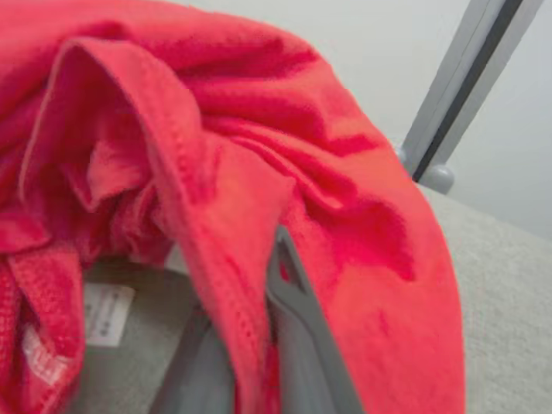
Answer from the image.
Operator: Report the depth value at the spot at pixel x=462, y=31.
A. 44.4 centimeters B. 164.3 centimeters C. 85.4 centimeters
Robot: A
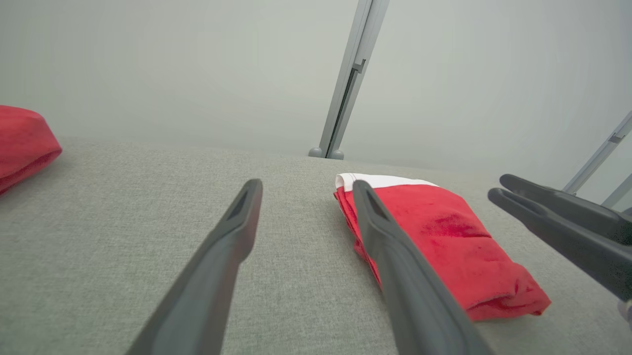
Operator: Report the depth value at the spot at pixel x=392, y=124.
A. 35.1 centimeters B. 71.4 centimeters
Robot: B
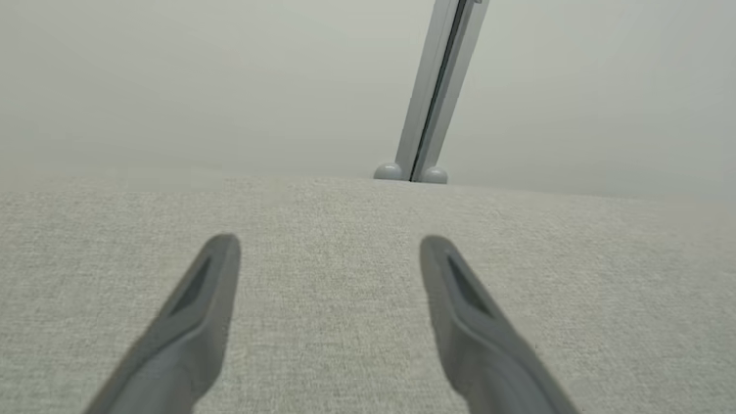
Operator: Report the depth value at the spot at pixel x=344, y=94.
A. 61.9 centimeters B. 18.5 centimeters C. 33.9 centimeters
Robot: A
